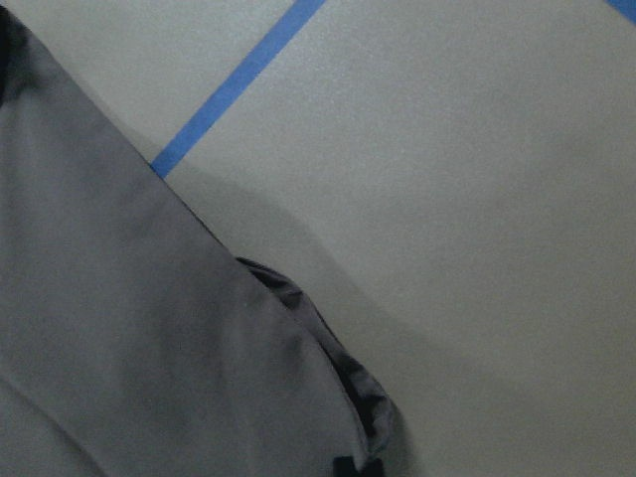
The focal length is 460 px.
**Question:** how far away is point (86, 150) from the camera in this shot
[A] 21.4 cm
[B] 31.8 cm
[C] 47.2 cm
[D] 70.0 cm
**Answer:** [A]

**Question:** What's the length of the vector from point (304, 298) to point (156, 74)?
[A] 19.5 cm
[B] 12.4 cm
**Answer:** [B]

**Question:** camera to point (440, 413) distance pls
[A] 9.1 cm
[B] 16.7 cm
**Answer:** [B]

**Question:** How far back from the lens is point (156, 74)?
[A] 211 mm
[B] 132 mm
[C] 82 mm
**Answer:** [A]

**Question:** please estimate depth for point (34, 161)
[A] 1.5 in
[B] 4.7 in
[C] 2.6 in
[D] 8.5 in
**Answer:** [D]

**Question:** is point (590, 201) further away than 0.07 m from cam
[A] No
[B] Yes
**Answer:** [B]

